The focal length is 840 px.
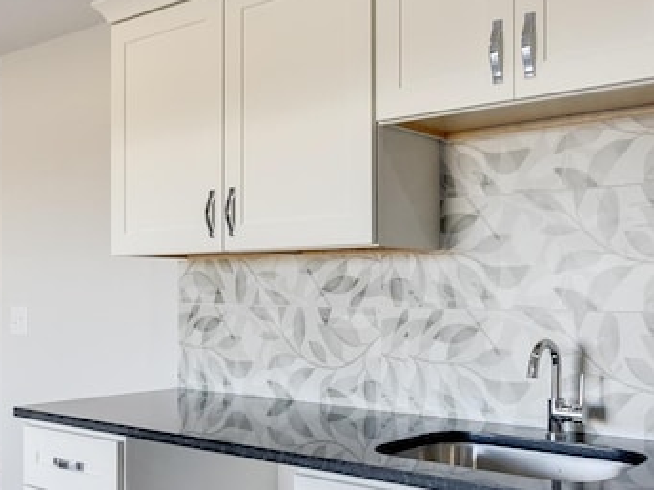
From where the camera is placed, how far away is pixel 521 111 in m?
2.05

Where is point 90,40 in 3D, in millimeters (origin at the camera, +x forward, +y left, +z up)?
(3480, 964, 830)

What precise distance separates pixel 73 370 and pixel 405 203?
1.94m

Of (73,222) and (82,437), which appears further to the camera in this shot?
(73,222)

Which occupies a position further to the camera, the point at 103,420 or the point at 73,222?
the point at 73,222

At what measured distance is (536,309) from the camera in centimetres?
217

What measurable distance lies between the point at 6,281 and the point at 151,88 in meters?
1.67

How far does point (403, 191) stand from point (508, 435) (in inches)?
26.8

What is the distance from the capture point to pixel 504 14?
6.25 ft

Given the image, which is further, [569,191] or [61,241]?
[61,241]

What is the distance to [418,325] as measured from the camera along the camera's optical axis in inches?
94.6

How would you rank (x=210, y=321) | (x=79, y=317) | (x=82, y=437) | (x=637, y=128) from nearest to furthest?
(x=637, y=128), (x=82, y=437), (x=210, y=321), (x=79, y=317)

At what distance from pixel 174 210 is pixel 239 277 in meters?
0.40

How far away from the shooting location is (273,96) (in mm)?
2360

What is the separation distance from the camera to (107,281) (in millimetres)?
3411

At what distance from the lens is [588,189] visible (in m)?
2.09

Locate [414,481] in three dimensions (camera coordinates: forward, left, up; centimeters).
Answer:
(165, -17, -47)

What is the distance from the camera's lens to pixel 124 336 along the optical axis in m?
3.33

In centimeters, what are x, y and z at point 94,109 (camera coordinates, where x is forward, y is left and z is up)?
(347, 95, 55)

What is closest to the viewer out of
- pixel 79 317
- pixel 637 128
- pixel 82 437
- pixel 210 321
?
pixel 637 128

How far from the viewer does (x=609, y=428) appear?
6.69 ft

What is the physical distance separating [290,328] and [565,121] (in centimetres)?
110

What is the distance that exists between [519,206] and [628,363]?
19.0 inches
